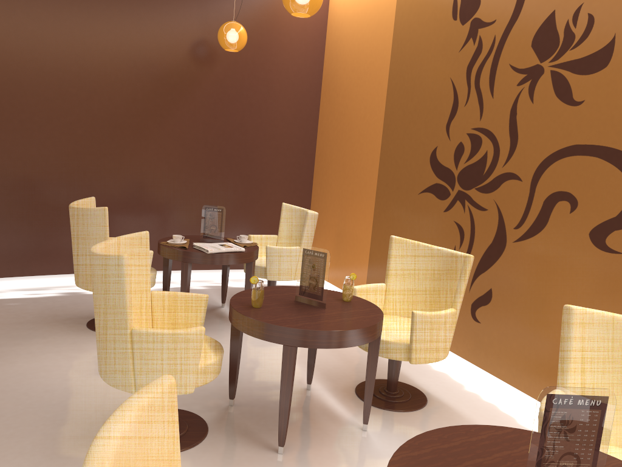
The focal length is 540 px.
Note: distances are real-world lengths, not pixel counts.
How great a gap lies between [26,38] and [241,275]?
11.0ft

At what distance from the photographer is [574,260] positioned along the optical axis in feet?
10.6

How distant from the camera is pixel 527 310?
3559 millimetres

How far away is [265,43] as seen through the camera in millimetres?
6159

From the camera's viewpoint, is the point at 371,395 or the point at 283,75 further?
the point at 283,75

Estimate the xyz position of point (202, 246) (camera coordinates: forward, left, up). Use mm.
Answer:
(4395, 885, -107)

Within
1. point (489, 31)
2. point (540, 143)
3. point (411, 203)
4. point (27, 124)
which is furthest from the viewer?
point (27, 124)

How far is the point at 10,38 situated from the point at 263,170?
9.28ft

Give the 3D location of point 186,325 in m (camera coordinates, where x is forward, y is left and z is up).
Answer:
(3.10, 0.72, -0.53)

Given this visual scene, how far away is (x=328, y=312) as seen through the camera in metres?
2.96

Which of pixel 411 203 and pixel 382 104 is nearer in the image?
pixel 411 203

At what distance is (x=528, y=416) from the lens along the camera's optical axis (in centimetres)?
346

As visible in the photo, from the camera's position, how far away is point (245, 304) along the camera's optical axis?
2964mm

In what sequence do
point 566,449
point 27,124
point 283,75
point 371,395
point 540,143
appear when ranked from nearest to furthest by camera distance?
1. point 566,449
2. point 371,395
3. point 540,143
4. point 27,124
5. point 283,75

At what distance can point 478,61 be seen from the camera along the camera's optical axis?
405 cm

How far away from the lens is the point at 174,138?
5.88 metres

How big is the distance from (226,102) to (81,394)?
3788 mm

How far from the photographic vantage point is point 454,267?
3530 mm

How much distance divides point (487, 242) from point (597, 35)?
1492 mm

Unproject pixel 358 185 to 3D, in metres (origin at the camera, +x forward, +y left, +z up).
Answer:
(5.65, -0.50, 0.50)

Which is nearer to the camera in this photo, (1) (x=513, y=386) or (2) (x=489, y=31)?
(1) (x=513, y=386)

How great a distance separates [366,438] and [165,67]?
4378mm

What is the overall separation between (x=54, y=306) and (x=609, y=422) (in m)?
4.59
